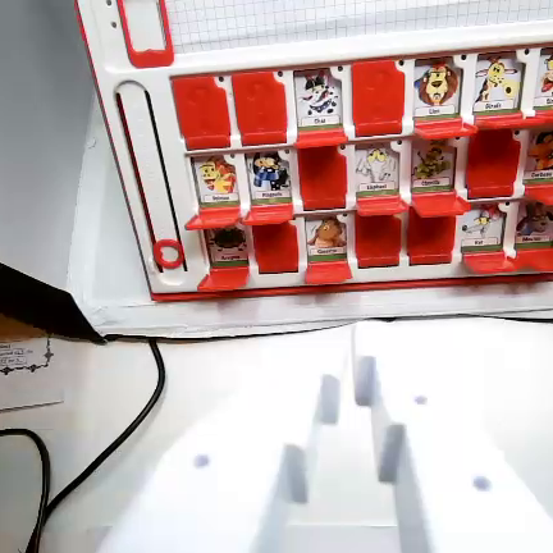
the red flap board located at (201, 103) - width: 1.1 in
estimated depth of the red flap board located at (201, 103): 9.6 in
